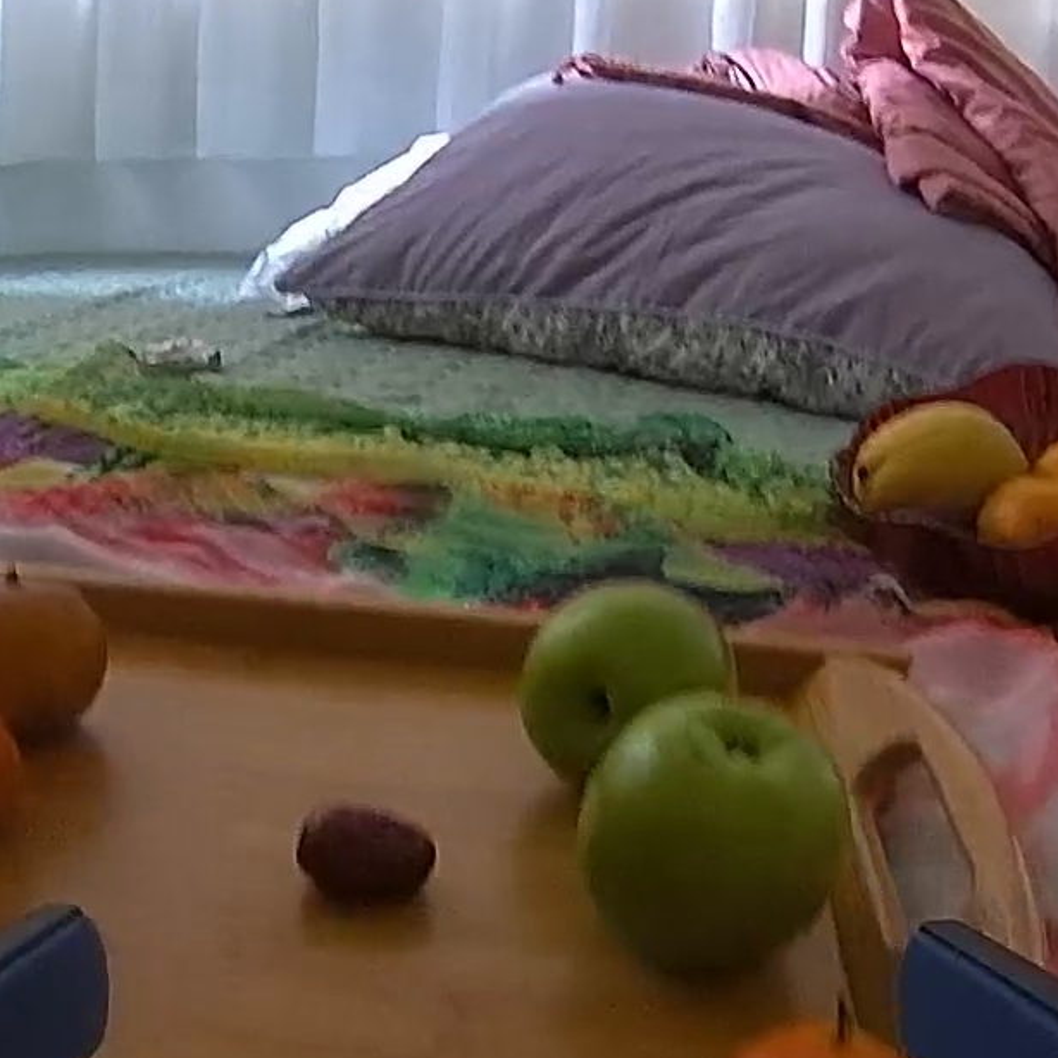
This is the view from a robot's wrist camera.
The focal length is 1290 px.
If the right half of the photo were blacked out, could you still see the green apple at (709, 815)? no
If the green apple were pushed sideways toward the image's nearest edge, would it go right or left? right
